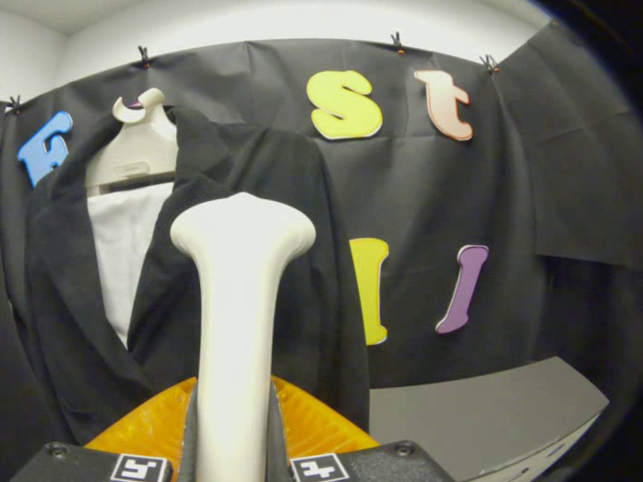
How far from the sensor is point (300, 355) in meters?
0.259

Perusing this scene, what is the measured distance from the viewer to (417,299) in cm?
74.9

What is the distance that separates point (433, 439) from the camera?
322mm

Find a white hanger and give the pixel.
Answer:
(136, 146)

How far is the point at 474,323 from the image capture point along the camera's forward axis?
0.776m

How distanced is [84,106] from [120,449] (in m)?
1.052

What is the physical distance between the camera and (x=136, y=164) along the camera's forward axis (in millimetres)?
277

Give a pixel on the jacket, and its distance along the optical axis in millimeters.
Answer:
[309,294], 268 millimeters

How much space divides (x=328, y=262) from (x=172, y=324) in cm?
16.5

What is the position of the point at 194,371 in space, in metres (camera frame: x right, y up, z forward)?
(-0.112, -0.141, 0.232)

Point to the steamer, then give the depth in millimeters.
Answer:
[236,330], 115 millimeters

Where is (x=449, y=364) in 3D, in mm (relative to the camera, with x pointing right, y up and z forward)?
(428, -410, 782)

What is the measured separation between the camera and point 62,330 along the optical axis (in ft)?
0.746

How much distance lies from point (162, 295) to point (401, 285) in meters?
0.615

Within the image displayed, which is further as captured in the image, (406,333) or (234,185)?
(406,333)

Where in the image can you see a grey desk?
[487, 414]

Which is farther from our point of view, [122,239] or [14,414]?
[14,414]

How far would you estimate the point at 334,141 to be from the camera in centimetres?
72.3

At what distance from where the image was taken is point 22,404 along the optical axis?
0.421 meters

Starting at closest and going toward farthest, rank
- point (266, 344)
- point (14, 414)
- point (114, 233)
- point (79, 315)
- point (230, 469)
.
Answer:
point (230, 469) < point (266, 344) < point (79, 315) < point (114, 233) < point (14, 414)

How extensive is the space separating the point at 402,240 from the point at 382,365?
39.0 centimetres
